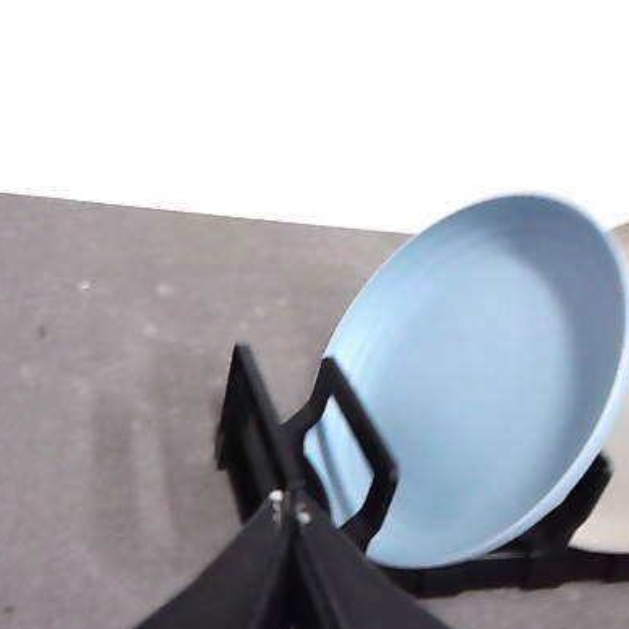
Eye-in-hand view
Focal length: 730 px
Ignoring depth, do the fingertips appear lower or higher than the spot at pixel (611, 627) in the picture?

higher

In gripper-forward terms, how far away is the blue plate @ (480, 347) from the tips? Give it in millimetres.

259

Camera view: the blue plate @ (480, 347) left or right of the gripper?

right

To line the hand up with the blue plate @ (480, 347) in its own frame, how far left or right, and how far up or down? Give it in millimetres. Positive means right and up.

103, -56

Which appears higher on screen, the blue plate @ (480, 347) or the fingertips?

the blue plate @ (480, 347)

